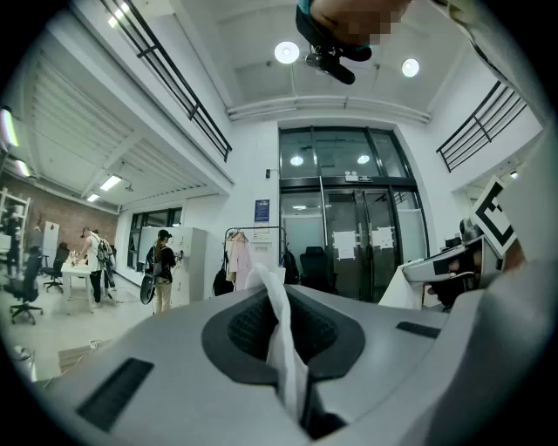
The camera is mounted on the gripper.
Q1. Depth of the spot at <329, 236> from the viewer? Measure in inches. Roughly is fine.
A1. 103

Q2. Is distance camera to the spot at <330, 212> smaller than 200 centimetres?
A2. No

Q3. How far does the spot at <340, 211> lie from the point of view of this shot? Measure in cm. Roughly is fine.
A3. 273

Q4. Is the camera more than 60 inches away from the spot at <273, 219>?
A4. Yes

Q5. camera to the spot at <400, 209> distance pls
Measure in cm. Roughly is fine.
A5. 246

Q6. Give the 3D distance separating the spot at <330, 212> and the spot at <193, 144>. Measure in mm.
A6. 2838

